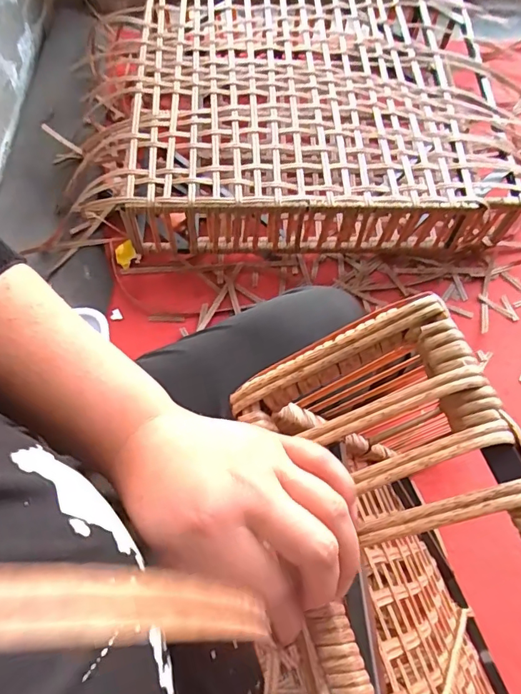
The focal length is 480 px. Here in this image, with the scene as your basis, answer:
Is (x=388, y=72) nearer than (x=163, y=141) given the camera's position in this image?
No

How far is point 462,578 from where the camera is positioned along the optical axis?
0.772 metres

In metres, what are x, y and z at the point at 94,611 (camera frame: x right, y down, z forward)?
(-0.034, 0.054, 0.097)

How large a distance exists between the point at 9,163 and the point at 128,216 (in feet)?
1.469

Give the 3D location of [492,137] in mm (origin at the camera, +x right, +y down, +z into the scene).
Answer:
(456, -411, 961)

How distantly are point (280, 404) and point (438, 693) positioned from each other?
317mm

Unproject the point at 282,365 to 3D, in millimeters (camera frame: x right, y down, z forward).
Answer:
(13, 11, 285)

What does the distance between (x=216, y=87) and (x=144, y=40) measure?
19.1 centimetres

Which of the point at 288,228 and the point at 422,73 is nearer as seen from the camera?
the point at 288,228

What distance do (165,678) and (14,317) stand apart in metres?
0.189

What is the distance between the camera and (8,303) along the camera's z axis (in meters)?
0.262

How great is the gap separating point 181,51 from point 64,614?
1.133 m

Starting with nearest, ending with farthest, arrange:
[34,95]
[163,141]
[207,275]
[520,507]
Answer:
[520,507]
[163,141]
[207,275]
[34,95]

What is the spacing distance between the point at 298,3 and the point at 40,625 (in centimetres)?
128.3

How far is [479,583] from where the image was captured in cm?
77.3

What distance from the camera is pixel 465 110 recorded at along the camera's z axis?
98.0 cm

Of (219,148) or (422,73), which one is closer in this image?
(219,148)

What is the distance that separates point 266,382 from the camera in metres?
0.283

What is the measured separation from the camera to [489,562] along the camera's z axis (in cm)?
78.3

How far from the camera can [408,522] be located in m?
0.230

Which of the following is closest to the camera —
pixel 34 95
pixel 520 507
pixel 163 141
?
pixel 520 507

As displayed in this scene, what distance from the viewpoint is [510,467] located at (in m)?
0.224

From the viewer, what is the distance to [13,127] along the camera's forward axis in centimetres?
115.9
